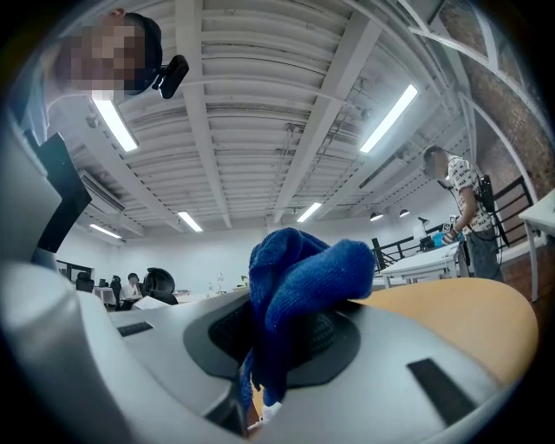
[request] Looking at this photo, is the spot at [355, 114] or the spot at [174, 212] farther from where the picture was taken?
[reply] Probably the spot at [174, 212].
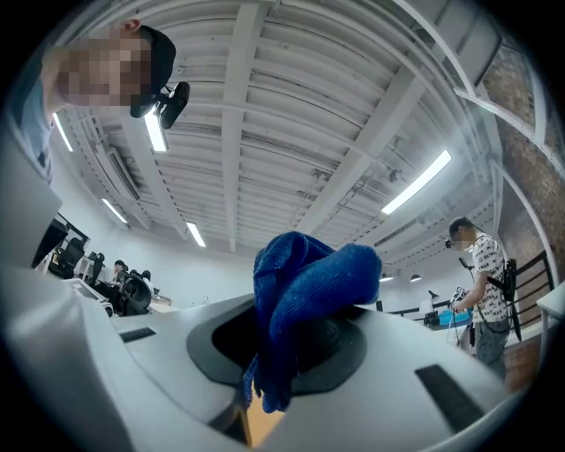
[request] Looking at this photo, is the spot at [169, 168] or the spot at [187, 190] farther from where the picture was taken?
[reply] Probably the spot at [187, 190].
